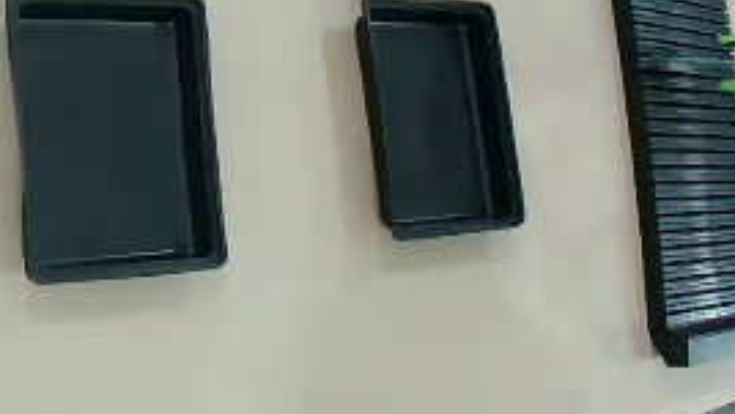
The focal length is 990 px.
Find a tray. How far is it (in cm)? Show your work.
Pixel: (113, 102)
Edges: (20, 137), (212, 123)
Apparent size = √((212 − 20)² + (137 − 123)²) = 193 px
Real size ≈ 13.0 cm
Depth = focal length × real size / apparent size = 990 × 13.0 / 193 = 66.7 cm
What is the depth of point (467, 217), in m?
0.775
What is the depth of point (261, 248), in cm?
70.7
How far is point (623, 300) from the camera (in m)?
0.891
